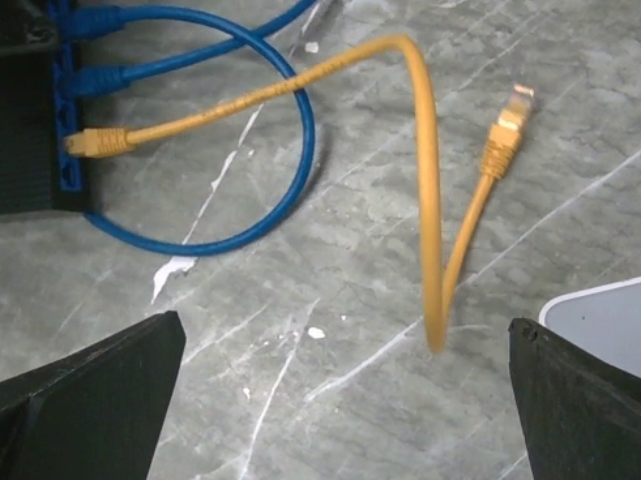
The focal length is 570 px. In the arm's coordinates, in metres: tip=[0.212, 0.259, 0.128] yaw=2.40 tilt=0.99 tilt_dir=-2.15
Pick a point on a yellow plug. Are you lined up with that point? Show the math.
Yellow plug: pixel (507, 131)
Where the gripper would land if it went straight down: (411, 324)
Error right in the image ≈ 0.046 m
Error up in the image ≈ 0.086 m
Image right, in the arm's axes = (cos(yaw), sin(yaw)) = (cos(2.40), sin(2.40)) = (-0.737, 0.675)
Image up, in the arm's axes = (-sin(yaw), cos(yaw)) = (-0.675, -0.737)
Move = error right × image right + error up × image up = 0.046 × (-0.737, 0.675) + 0.086 × (-0.675, -0.737) = (-0.092, -0.032) m
New position = tip + move = (0.212, 0.259) + (-0.092, -0.032) = (0.120, 0.227) m
Length of the move = √((-0.092)² + (-0.032)²) = 0.097 m
Lined up (within 0.02 m)? 0.097 ≥ 0.02, so no
